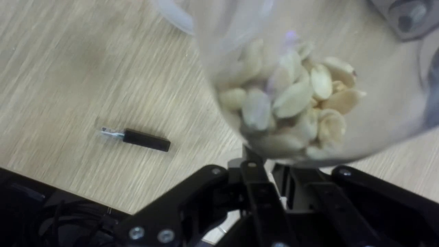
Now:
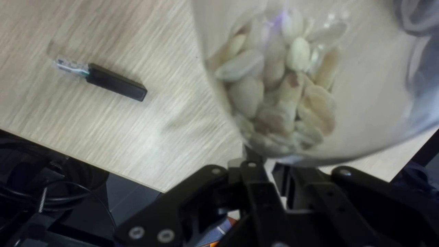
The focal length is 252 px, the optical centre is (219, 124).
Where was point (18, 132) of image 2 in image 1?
[76, 191]
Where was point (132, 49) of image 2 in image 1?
[155, 113]
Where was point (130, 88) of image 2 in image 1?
[156, 142]
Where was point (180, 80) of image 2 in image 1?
[197, 130]
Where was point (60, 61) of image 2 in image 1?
[104, 129]
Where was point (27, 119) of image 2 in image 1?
[82, 180]
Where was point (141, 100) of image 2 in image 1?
[166, 150]
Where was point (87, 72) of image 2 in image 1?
[123, 134]
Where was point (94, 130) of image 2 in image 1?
[133, 183]
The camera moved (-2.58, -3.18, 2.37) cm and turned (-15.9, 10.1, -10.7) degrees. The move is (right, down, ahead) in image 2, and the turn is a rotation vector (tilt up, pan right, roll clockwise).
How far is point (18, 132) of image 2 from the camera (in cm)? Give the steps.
In image 1: (76, 191)
Lens distortion: small
Corrected for the turn = (76, 191) rotated by (15.9, -10.1, 10.7) degrees = (9, 89)
Disparity in y = 89 - 132 = -43 px
Pixels from centre = 89 - 124 = -35 px
Depth = (focal length * move down - pixels from centre * move ahead) / disparity = (252 * (-3.18) - (-35) * 2.37) / (-43) = (-801.36 - (-82.95)) / (-43) = -718.41 / (-43) = 16.7 cm
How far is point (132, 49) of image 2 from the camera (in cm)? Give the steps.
In image 1: (155, 113)
Lens distortion: small
Corrected for the turn = (155, 113) rotated by (15.9, -10.1, 10.7) degrees = (110, 19)
Disparity in y = 19 - 49 = -30 px
Pixels from centre = 19 - 124 = -105 px
Depth = (focal length * move down - pixels from centre * move ahead) / disparity = (252 * (-3.18) - (-105) * 2.37) / (-30) = (-801.36 - (-248.85)) / (-30) = -552.51 / (-30) = 18.4 cm
